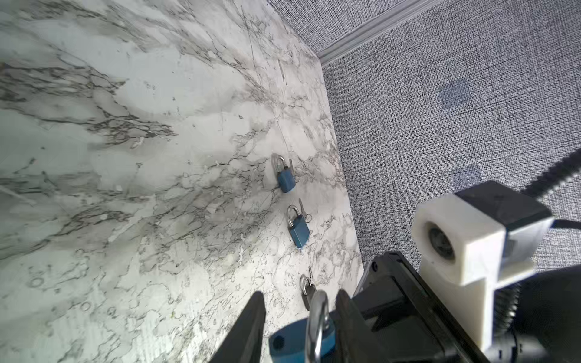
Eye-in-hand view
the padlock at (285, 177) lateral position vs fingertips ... left: 2 cm
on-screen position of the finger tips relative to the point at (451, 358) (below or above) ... above
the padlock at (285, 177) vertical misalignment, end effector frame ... down: 6 cm
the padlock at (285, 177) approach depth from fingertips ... 27 cm
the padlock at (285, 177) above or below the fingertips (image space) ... above
